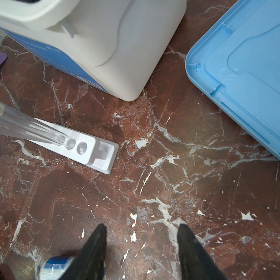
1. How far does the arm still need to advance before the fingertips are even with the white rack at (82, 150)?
5.3 inches
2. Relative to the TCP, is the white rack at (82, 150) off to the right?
No
